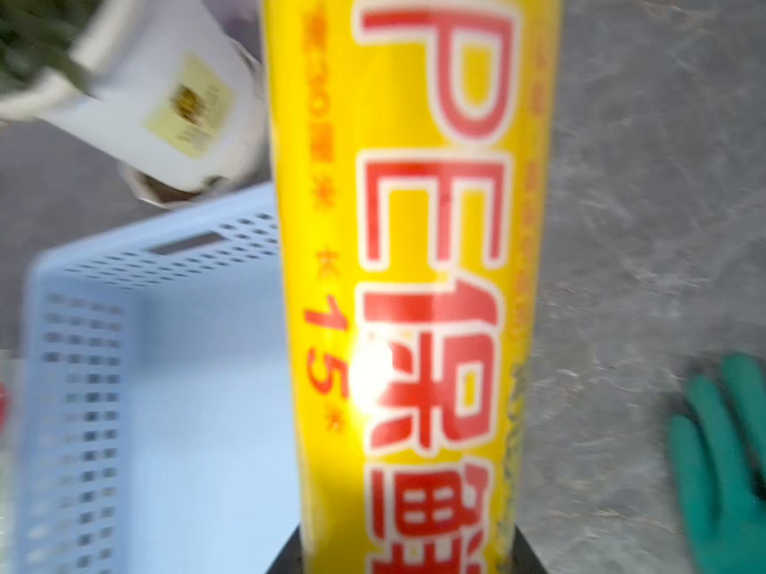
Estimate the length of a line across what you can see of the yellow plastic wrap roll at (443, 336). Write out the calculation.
True size ≈ 3.8 cm
Opposite edges: (289, 336), (531, 336)
Size in pixels = 531 − 289 = 242 px
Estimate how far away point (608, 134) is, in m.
0.266
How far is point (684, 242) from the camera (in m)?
0.243
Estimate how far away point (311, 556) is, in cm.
6.5
